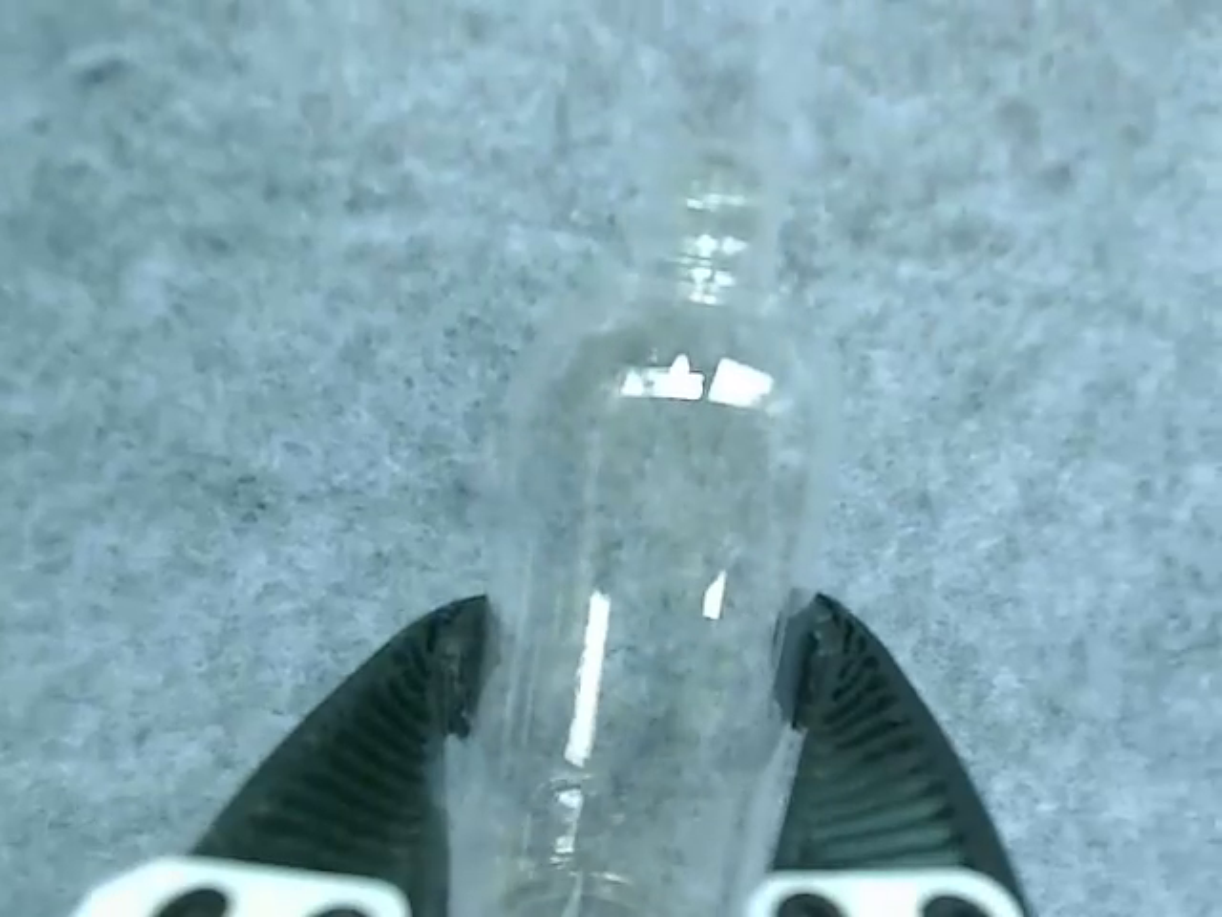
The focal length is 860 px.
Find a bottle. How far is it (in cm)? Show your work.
Location: (663, 453)
Edge pixels: (501, 495), (807, 539)
Apparent size = sqrt((807 - 501)^2 + (539 - 495)^2) = 309 px
Actual size ≈ 4.4 cm
Distance from the camera = focal length * actual size / apparent size = 860 * 4.4 / 309 = 12.2 cm
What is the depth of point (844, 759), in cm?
9.1
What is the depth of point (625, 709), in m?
0.12
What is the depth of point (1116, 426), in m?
0.13
